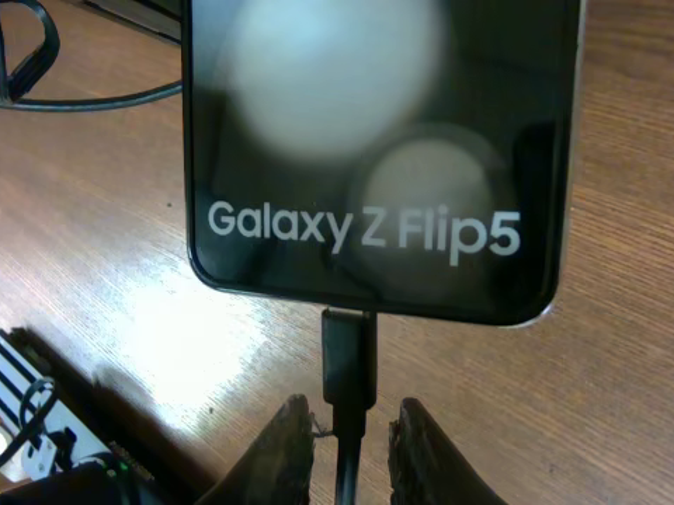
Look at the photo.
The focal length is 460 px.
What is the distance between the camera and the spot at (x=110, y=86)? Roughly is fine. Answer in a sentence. The spot at (x=110, y=86) appears at a camera distance of 15 in.
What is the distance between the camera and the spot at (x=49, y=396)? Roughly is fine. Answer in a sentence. The spot at (x=49, y=396) appears at a camera distance of 14 in.
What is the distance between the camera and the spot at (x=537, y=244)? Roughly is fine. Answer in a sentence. The spot at (x=537, y=244) appears at a camera distance of 3 in.
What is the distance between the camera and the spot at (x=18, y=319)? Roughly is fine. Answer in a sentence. The spot at (x=18, y=319) appears at a camera distance of 17 in.
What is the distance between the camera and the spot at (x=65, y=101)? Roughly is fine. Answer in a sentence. The spot at (x=65, y=101) appears at a camera distance of 16 in.
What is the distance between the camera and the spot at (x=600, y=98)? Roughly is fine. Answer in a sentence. The spot at (x=600, y=98) appears at a camera distance of 8 in.
